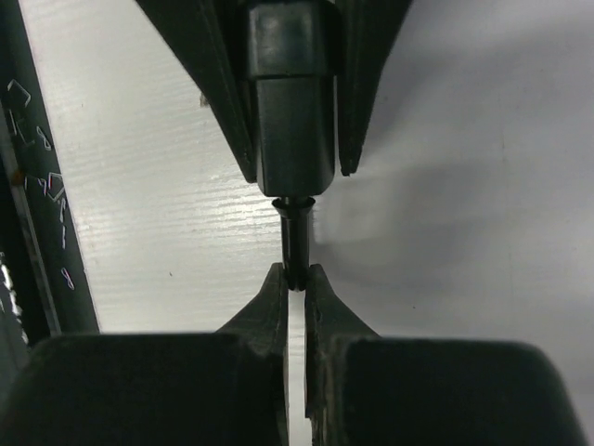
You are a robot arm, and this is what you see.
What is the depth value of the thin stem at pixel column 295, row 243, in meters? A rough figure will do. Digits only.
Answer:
0.12
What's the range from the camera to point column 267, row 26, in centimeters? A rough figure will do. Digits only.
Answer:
9
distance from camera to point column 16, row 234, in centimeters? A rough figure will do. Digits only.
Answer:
19
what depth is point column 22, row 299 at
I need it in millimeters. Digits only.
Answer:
191
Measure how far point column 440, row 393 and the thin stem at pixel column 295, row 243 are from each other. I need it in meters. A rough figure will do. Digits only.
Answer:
0.09
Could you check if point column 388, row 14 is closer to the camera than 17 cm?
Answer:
Yes
